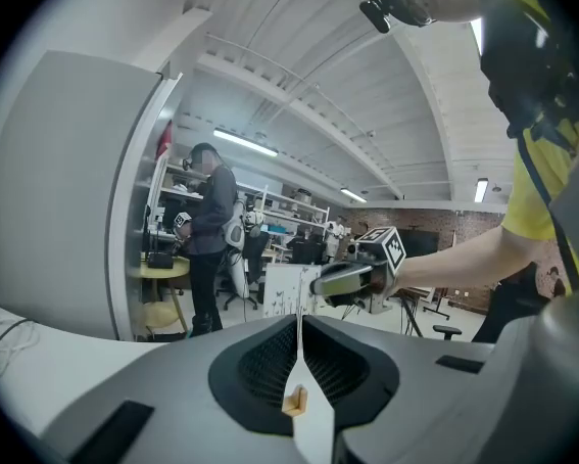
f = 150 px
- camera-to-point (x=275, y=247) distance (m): 3.39
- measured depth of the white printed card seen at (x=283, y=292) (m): 0.19
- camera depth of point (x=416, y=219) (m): 3.56
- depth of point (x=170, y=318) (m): 0.95
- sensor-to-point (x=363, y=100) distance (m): 1.49
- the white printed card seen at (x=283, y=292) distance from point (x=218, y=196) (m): 0.95
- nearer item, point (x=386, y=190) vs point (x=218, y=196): point (x=218, y=196)
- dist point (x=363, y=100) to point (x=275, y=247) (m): 3.04
